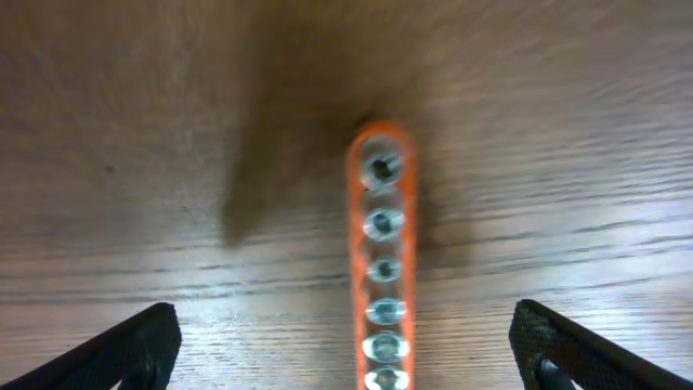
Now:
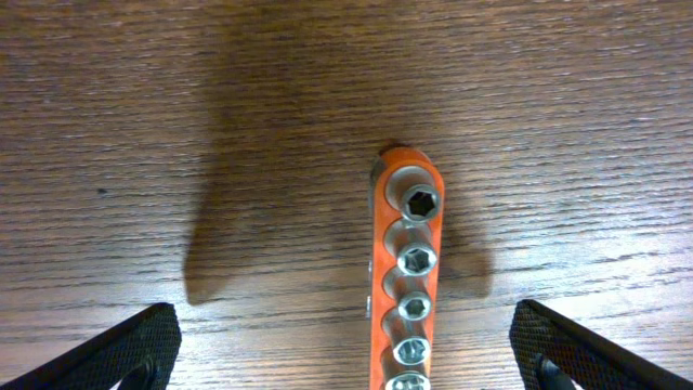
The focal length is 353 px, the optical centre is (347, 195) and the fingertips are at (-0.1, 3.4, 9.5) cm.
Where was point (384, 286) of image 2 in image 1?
[361, 254]
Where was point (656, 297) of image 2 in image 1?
[642, 267]
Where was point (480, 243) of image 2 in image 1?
[459, 213]
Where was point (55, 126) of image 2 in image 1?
[67, 111]
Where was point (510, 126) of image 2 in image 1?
[480, 95]
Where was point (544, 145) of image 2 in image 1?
[517, 113]
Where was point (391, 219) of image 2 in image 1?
[361, 188]
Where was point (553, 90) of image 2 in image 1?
[520, 60]
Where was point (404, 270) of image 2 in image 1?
[374, 237]
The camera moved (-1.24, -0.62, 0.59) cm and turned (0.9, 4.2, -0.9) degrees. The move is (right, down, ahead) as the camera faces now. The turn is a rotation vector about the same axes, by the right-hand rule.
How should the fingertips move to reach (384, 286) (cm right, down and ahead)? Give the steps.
In image 1: (361, 254)
Lens distortion: small
Corrected for the turn = (361, 254) rotated by (-0.9, -4.2, 0.9) degrees = (334, 260)
Disparity in x = 334 - 384 = -50 px
Pixels from centre = 334 - 347 = -13 px
Depth = (focal length · move right - pixels from centre · move ahead) / disparity = (353 · (-1.24) - (-13) · 0.59) / (-50) = (-437.72 - (-7.67)) / (-50) = -430.05 / (-50) = 8.6 cm
Right of the camera = (x - centre x) · depth / focal length = (384 - 347) · 8.6 / 353 = 0.9 cm
Down from the camera = (y - centre y) · depth / focal length = (286 - 195) · 8.6 / 353 = 2.2 cm
Offset = (right, down, depth) - fingertips = (0.9, 2.2, 8.6) - (-0.1, 3.4, 9.5) = (1.0, -1.2, -0.9) cm
Is that point where the fingertips would close? maybe
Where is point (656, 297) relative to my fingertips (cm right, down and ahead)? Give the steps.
In image 1: (642, 267)
Lens distortion: small
Corrected for the turn = (642, 267) rotated by (-0.9, -4.2, 0.9) degrees = (600, 273)
Disparity in x = 600 - 656 = -56 px
Pixels from centre = 600 - 347 = 253 px
Depth = (focal length · move right - pixels from centre · move ahead) / disparity = (353 · (-1.24) - 253 · 0.59) / (-56) = (-437.72 - 149.27) / (-56) = -586.99 / (-56) = 10.5 cm
Right of the camera = (x - centre x) · depth / focal length = (656 - 347) · 10.5 / 353 = 9.2 cm
Down from the camera = (y - centre y) · depth / focal length = (297 - 195) · 10.5 / 353 = 3.0 cm
Offset = (right, down, depth) - fingertips = (9.2, 3.0, 10.5) - (-0.1, 3.4, 9.5) = (9.3, -0.4, 1.0) cm
Is that point where the fingertips would close? no
